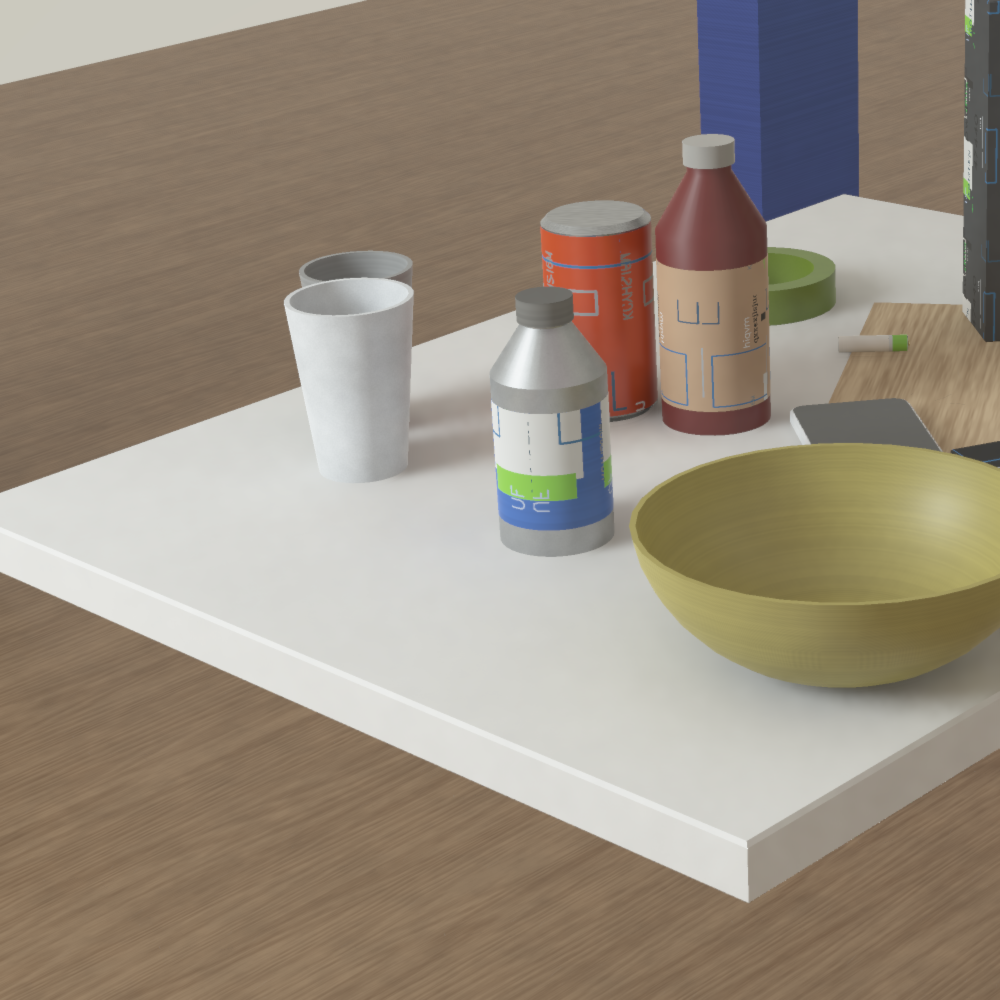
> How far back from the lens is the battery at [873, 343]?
1.58 m
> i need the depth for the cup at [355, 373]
1.39 m
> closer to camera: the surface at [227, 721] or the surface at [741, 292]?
The surface at [741, 292]
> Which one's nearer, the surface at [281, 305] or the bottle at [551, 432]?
The bottle at [551, 432]
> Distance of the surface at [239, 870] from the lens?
2.53 m
